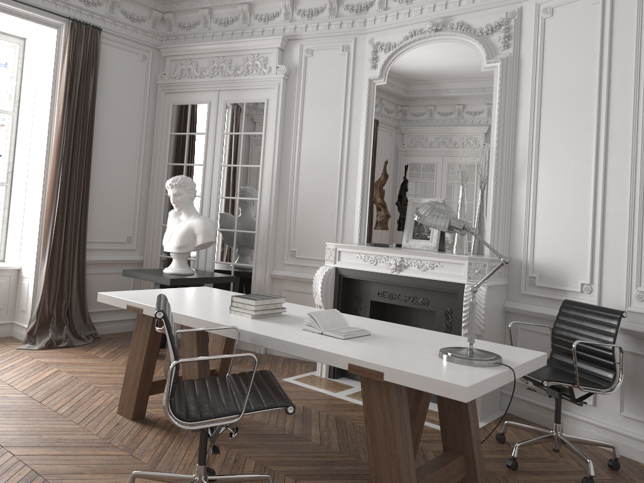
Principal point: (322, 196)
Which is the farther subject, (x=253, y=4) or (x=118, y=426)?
(x=253, y=4)

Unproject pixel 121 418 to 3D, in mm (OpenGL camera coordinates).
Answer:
(-1257, -1394, -3488)

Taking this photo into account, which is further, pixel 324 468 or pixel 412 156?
pixel 412 156

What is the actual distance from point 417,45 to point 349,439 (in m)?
3.24

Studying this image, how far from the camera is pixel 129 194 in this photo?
237 inches

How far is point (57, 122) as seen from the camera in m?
5.30

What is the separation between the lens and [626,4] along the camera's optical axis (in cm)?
367

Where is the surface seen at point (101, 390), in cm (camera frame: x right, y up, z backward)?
(-158, -140, -399)

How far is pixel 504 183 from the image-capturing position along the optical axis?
4.28 metres

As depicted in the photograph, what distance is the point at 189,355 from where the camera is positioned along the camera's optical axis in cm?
365

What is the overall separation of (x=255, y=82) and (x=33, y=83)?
223 centimetres

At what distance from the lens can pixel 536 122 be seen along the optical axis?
4134 millimetres

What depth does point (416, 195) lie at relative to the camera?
475 centimetres

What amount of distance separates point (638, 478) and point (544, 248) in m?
1.52

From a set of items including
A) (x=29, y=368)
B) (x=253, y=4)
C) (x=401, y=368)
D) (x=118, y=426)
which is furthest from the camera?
(x=253, y=4)

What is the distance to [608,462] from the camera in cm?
323

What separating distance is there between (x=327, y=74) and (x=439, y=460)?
147 inches

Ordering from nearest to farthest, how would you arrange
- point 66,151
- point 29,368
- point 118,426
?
1. point 118,426
2. point 29,368
3. point 66,151

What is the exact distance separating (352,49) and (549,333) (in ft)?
10.0

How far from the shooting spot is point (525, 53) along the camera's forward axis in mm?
4280

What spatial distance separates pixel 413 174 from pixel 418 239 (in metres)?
0.57

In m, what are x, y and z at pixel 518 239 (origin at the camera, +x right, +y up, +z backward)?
(1.48, -0.33, -4.19)

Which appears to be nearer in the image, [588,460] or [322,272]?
[588,460]
